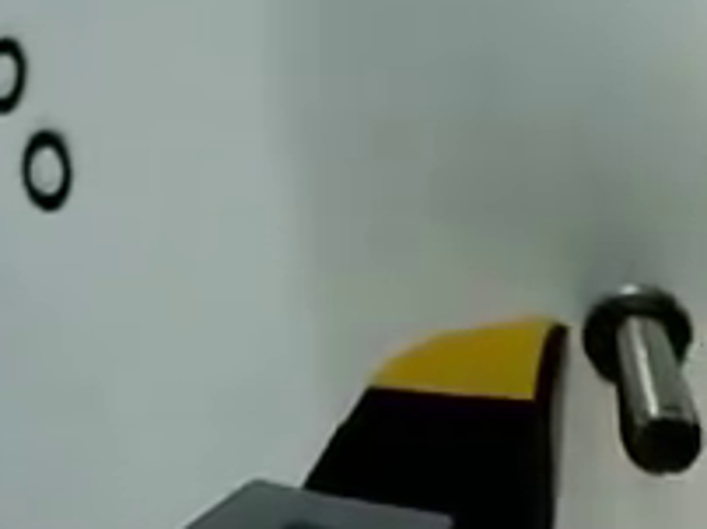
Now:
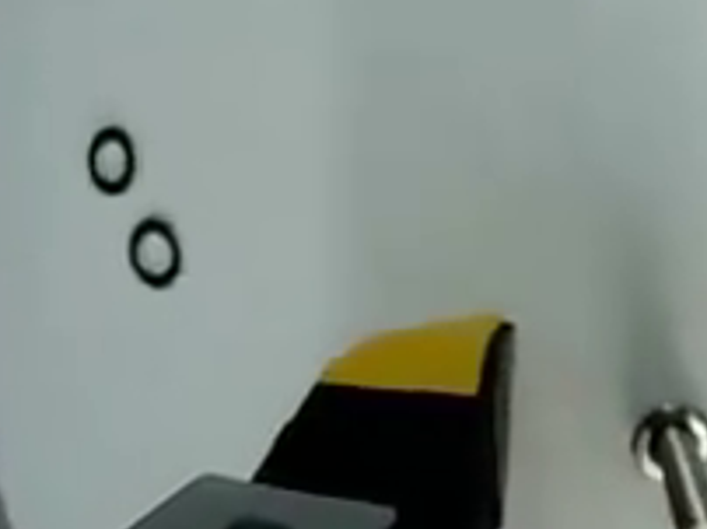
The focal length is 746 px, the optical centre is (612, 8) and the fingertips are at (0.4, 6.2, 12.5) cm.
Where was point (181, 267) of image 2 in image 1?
[73, 183]
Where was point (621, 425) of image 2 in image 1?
[574, 327]
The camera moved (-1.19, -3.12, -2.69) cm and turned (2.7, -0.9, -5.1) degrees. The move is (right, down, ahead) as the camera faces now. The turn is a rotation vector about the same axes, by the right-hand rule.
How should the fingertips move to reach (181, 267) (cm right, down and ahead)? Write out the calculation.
In image 1: (73, 183)
Lens distortion: too large to triangulate
Depth ≈ 15.9 cm
Right of the camera ≈ -11.0 cm
Down from the camera ≈ 6.6 cm
Offset = (right, down, depth) - fingertips = (-11.0, 6.6, 15.9) - (0.4, 6.2, 12.5) = (-11.4, 0.4, 3.4) cm
Is that point where the fingertips would close? no
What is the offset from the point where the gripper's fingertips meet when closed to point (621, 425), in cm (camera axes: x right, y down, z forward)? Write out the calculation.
In image 1: (574, 327)
Lens distortion: significant, but it mostly cancels in the depth
With the camera's turn undone = (574, 327) rotated by (-2.7, 0.9, 5.1) degrees = (555, 365)
Disparity in x = 555 - 621 = -66 px
Pixels from centre = 555 - 612 = -57 px
Depth = (focal length × move right - pixels from centre × move ahead) / disparity = (746 × (-1.19) - (-57) × (-2.69)) / (-66) = (-887.74 - 153.33) / (-66) = -1041.07 / (-66) = 15.8 cm
Right of the camera ≈ 0.2 cm
Down from the camera ≈ 9.9 cm
Offset = (right, down, depth) - fingertips = (0.2, 9.9, 15.8) - (0.4, 6.2, 12.5) = (-0.2, 3.7, 3.3) cm
Is that point where the fingertips would close? no
